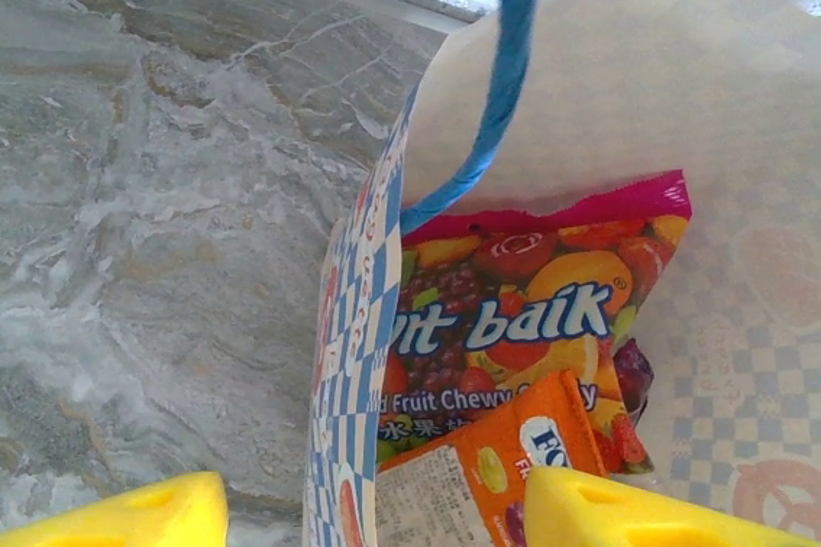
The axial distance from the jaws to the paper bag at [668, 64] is 13 cm.
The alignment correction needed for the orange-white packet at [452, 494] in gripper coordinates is 3 cm right and 11 cm down.
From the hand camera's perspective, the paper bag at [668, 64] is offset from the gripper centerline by 6 cm up.
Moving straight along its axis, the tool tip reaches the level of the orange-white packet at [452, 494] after 11 cm.
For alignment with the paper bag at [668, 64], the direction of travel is right.
